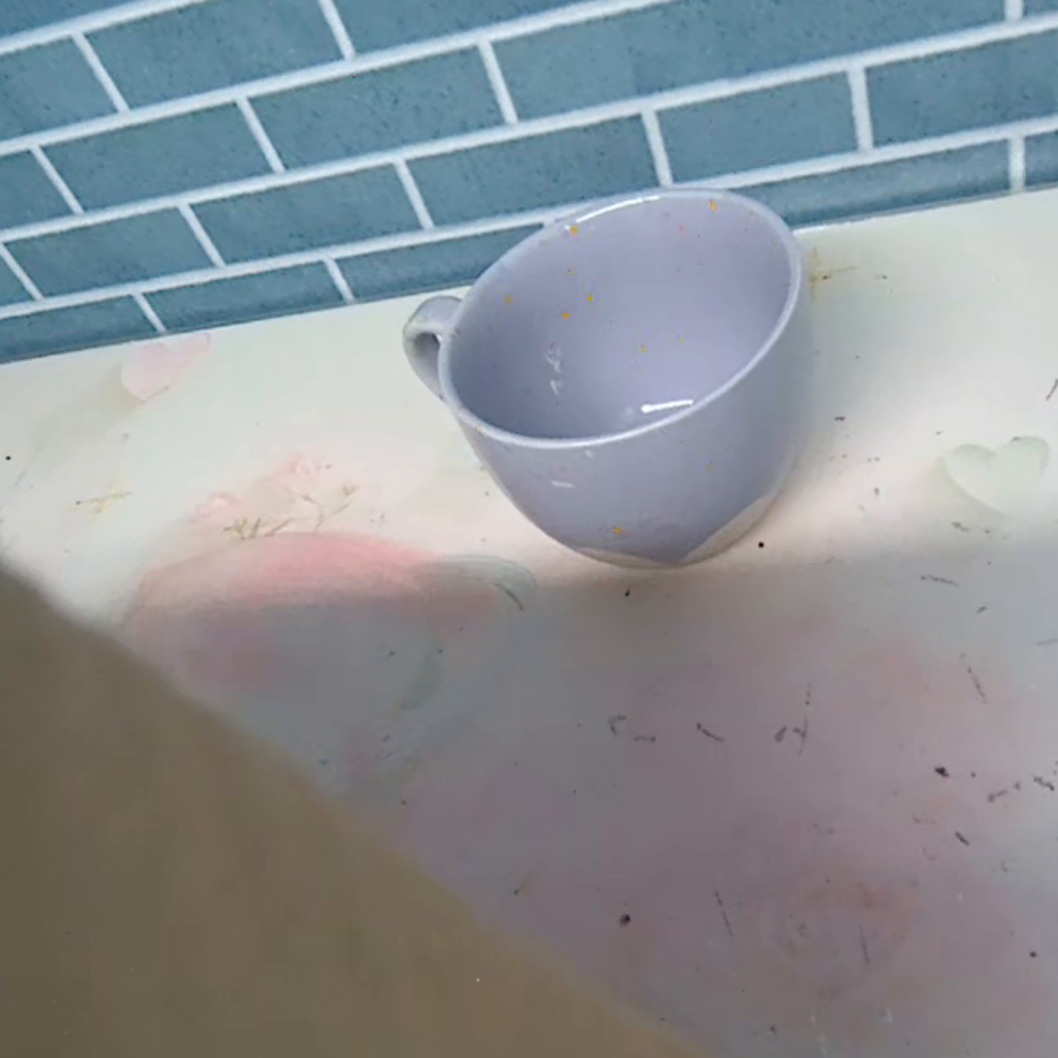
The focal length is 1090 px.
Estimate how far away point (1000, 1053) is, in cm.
26.0
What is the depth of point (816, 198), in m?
0.523
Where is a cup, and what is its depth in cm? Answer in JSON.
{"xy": [612, 363], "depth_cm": 41.0}
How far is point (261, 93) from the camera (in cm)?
53.1
